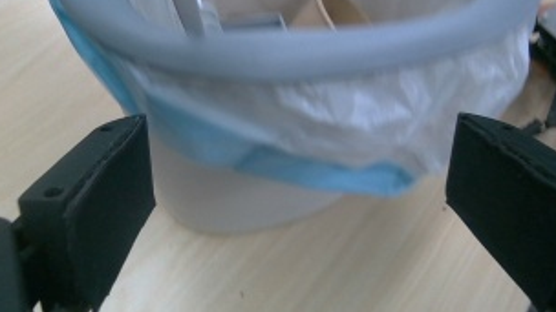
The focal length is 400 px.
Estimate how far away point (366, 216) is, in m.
0.359
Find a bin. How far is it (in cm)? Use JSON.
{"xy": [300, 115], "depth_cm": 13.6}
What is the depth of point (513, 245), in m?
0.077
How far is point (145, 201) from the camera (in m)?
0.093
